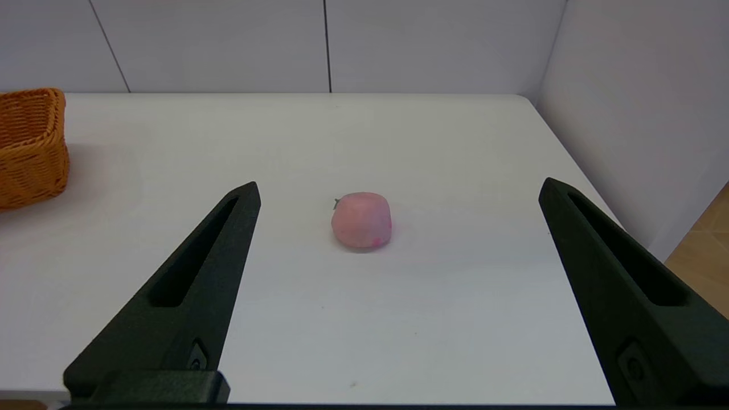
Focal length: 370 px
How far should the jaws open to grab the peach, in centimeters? 6.5
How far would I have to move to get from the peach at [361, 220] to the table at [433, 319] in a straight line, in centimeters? 12.0
